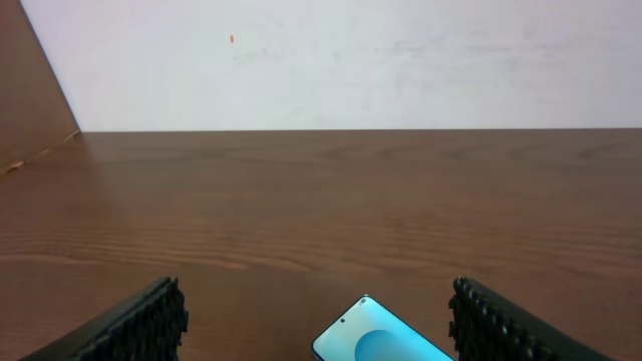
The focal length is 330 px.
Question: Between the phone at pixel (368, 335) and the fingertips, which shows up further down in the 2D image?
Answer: the phone at pixel (368, 335)

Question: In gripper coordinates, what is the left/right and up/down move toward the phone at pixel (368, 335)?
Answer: right 35 mm; down 146 mm

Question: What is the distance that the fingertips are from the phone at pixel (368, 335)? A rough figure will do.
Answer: 182 mm

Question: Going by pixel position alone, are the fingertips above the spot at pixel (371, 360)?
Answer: yes

